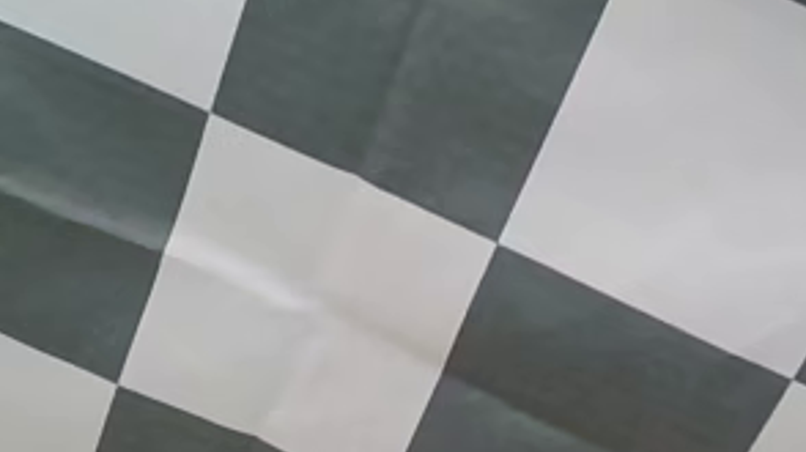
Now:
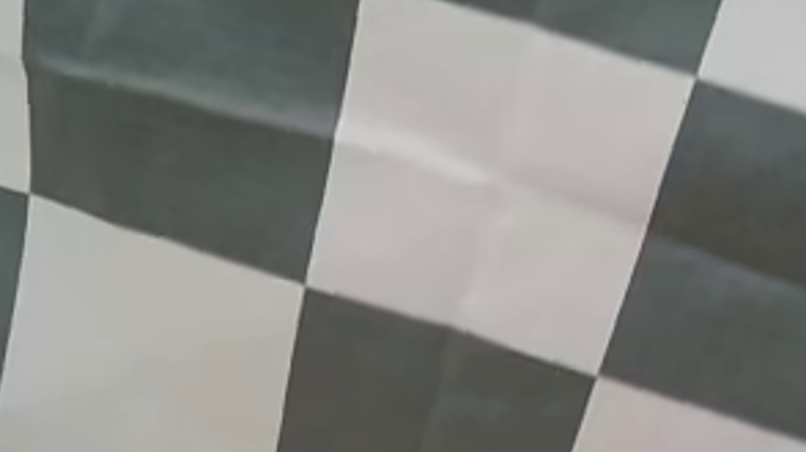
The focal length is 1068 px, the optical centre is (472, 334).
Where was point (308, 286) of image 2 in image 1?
[120, 385]
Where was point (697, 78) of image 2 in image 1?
[498, 244]
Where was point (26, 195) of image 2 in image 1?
out of view
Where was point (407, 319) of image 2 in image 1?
[212, 426]
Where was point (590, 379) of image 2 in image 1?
out of view
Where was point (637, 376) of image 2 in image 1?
out of view
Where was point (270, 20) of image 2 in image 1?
[116, 137]
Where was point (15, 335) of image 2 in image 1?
out of view
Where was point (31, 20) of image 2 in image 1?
out of view
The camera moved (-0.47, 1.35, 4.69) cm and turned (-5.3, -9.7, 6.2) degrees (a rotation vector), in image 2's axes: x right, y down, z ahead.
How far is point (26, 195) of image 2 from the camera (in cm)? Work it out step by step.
Same point in image 1: out of view, so can't triangulate
Depth ≈ 55.1 cm
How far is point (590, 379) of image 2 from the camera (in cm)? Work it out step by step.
Same point in image 1: out of view, so can't triangulate
Depth ≈ 53.3 cm
